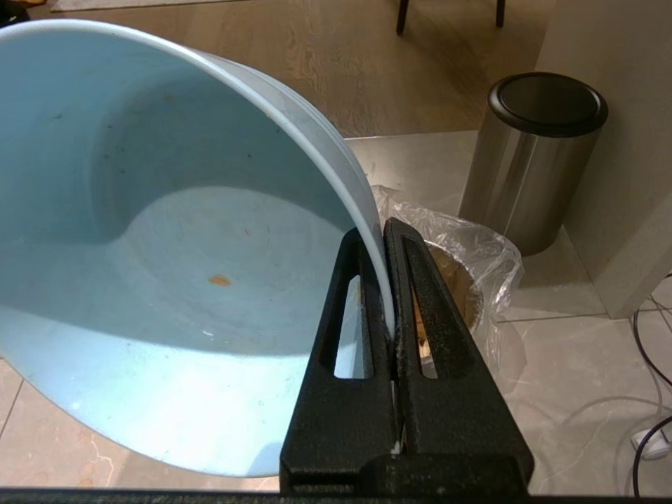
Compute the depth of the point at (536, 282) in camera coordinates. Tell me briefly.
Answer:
About 906 millimetres from the camera.
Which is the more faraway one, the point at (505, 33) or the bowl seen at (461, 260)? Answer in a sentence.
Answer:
The point at (505, 33) is farther.
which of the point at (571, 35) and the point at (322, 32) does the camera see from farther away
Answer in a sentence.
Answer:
The point at (322, 32) is deeper.
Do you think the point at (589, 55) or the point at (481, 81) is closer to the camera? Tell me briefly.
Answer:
The point at (589, 55).
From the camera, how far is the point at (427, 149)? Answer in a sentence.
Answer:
The point at (427, 149) sits about 1211 millimetres away.
